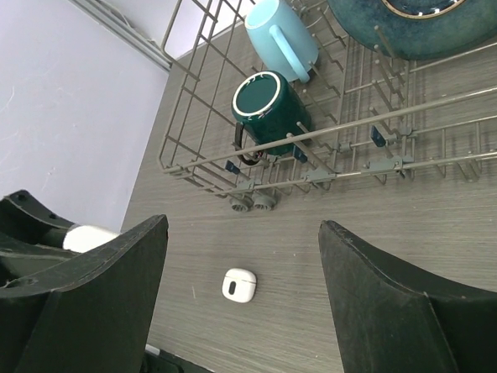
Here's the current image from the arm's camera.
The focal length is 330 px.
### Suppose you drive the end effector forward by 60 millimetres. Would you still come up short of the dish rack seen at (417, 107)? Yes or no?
yes

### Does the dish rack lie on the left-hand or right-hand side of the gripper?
right

